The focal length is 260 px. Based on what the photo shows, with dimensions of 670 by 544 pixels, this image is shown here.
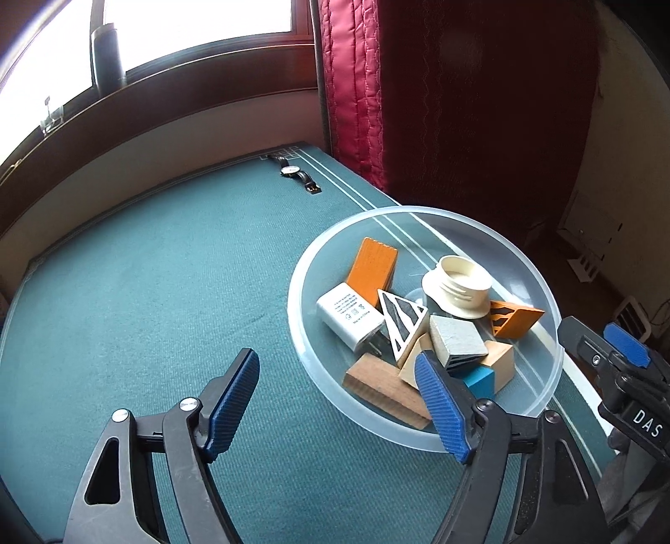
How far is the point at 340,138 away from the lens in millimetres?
416

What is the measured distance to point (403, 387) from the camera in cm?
14.5

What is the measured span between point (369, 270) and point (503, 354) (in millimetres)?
122

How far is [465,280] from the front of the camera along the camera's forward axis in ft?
0.657

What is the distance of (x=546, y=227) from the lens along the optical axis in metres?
0.890

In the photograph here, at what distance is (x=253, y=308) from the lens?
0.695ft

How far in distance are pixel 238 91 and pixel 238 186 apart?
8.86 inches

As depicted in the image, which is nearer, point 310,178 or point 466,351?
point 466,351

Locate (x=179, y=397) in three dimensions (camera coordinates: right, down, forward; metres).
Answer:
(-0.116, 0.086, 0.155)

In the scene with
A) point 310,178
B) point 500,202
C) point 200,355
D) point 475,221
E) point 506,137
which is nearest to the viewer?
point 200,355

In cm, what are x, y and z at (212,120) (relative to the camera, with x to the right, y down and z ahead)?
(-24.0, -32.0, 39.3)

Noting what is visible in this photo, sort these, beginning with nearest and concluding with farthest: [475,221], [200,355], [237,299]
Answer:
[200,355] → [237,299] → [475,221]

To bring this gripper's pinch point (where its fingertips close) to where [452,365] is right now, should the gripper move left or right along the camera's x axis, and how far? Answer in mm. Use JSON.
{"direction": "right", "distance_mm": 78}

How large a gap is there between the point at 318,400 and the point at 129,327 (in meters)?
0.198

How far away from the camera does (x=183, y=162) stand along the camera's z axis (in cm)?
41.7

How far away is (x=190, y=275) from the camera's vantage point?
0.239 meters

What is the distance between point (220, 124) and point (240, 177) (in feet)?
0.496

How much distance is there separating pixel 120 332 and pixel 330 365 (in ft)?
0.697

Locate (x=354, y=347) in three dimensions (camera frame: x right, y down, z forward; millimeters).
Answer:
(13, 44, 172)

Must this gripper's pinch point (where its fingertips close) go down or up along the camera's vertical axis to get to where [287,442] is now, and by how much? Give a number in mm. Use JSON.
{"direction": "down", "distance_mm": 66}

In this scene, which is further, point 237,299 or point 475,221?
point 475,221

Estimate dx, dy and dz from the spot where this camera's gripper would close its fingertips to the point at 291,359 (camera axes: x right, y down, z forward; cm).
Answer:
(-3.1, 2.1, 5.0)

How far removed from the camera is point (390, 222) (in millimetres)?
256

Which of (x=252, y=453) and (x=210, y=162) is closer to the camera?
(x=252, y=453)

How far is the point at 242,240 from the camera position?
0.898 feet

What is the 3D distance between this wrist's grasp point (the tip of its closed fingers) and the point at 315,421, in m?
0.059

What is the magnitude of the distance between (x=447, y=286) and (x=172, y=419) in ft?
0.631
